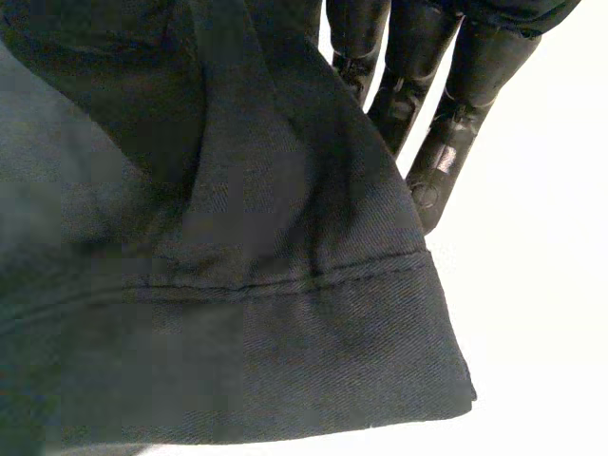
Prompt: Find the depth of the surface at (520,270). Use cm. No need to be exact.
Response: Depth: 56 centimetres.

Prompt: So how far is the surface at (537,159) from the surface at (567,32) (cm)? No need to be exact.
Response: Straight line: 17 centimetres.

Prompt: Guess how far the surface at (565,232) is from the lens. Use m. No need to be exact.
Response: Approximately 0.52 metres.

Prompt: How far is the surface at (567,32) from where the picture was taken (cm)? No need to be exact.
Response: Maybe 49 centimetres.

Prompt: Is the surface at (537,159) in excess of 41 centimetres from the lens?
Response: Yes

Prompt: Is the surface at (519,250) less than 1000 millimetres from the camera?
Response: Yes

